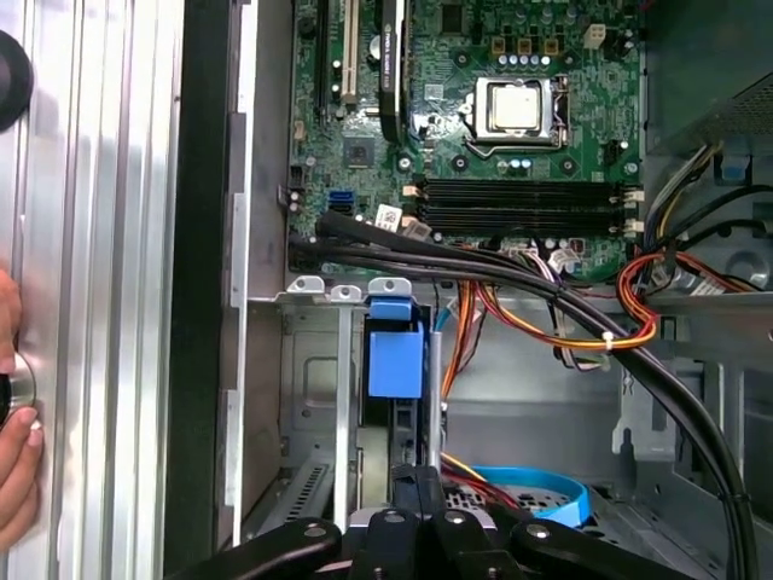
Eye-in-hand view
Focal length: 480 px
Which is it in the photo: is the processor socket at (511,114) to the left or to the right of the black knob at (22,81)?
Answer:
Right.
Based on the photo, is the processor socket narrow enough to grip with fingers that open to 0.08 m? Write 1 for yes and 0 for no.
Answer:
1
